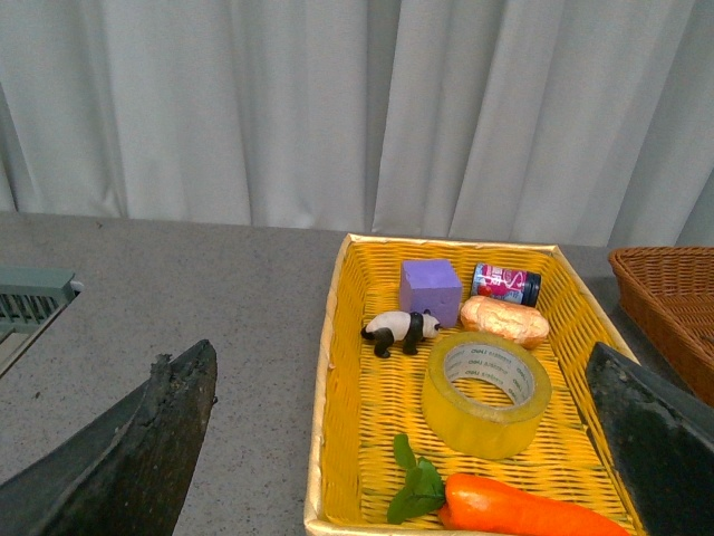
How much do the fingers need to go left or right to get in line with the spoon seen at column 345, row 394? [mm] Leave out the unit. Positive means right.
not in this picture
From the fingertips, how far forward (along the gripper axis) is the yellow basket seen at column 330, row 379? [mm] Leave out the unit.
208
